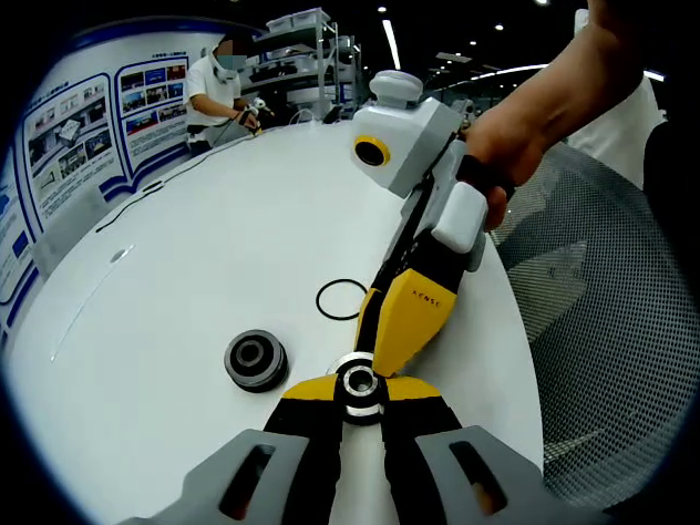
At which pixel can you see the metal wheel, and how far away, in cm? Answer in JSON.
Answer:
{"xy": [361, 379], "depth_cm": 12.8}

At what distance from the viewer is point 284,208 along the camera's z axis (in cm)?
32.9

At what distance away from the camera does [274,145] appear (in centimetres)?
78.4

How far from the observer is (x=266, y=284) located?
21.0 centimetres

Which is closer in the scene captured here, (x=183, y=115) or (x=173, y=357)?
(x=173, y=357)

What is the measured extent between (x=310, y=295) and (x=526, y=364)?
0.187m

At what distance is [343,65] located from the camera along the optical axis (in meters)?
2.356

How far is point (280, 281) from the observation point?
0.693 ft

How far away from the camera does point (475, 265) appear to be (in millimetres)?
122

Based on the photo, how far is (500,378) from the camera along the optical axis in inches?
4.90

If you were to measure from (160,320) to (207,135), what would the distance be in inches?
56.15

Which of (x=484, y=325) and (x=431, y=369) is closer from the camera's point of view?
(x=431, y=369)

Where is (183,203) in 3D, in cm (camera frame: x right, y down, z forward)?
(-37.1, -13.3, 41.5)

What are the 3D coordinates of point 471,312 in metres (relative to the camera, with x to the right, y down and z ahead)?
(0.100, 0.041, 0.172)

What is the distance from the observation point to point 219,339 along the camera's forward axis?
0.162 m

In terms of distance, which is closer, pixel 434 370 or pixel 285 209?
pixel 434 370

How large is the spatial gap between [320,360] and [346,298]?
59 millimetres

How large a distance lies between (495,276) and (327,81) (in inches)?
117.72
